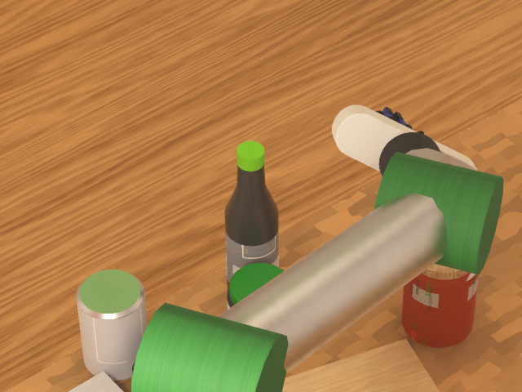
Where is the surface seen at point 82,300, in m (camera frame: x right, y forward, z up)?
(-0.192, 1.903, -0.112)

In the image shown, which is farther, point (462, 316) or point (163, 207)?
point (163, 207)

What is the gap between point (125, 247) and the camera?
9.751 ft

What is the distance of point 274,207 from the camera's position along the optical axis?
194.8 centimetres

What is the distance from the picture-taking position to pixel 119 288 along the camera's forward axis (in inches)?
75.39

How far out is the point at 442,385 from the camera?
1956mm

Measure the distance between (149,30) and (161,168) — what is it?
39.3 cm

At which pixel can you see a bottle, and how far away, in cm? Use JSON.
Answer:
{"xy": [250, 214], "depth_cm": 192.9}

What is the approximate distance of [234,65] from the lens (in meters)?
3.317

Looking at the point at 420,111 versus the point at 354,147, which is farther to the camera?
the point at 420,111

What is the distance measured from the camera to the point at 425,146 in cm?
162.9

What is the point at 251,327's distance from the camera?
1.346 metres

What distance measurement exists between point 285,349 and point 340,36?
2.057m

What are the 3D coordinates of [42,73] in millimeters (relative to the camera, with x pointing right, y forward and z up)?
(-411, 3305, 229)

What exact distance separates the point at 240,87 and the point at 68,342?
0.682m

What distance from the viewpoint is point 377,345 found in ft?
6.559

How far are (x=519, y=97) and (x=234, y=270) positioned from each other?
4.515 ft

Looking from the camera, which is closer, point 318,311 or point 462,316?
point 318,311
